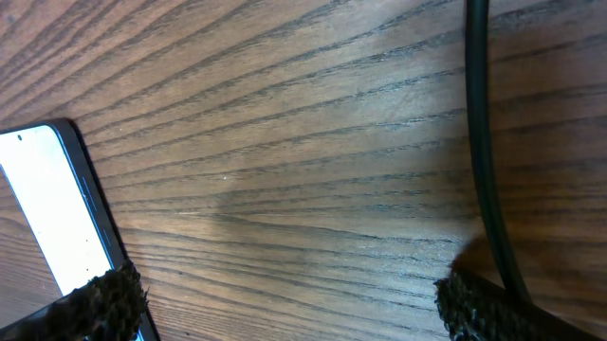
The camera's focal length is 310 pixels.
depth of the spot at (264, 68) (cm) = 10.2
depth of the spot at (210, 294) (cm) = 15.1
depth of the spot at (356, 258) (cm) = 11.1
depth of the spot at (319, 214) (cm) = 11.1
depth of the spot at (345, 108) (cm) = 9.5
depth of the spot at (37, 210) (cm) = 18.0
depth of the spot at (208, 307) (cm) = 15.5
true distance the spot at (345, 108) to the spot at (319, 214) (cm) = 3.9
